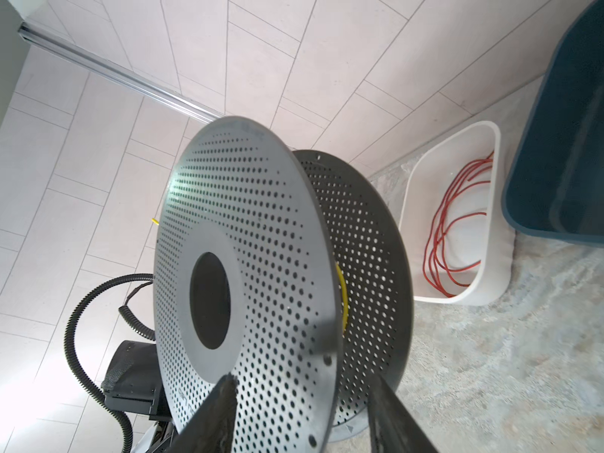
Hey, which is nearer the camera, the surface at (294, 50) or the surface at (76, 220)?
[A] the surface at (76, 220) [B] the surface at (294, 50)
[B]
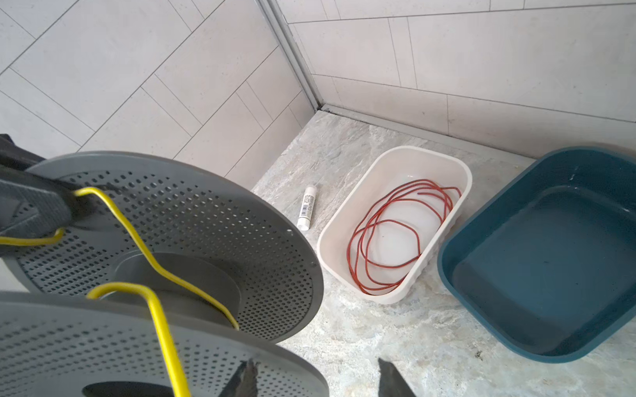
Hey, which is nearer the camera, the surface at (222, 144) or the surface at (519, 196)?
[A] the surface at (222, 144) [B] the surface at (519, 196)
[B]
